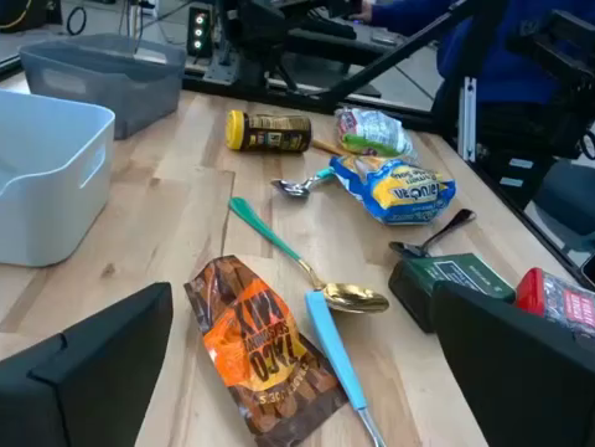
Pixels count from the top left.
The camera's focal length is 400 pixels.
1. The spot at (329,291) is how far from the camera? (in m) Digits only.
0.31
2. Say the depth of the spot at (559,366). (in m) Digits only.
0.07
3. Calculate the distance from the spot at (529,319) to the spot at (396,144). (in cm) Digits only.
48
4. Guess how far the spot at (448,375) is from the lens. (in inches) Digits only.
11
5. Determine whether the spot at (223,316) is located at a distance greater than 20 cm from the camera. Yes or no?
yes
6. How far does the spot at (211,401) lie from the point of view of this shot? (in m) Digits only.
0.23
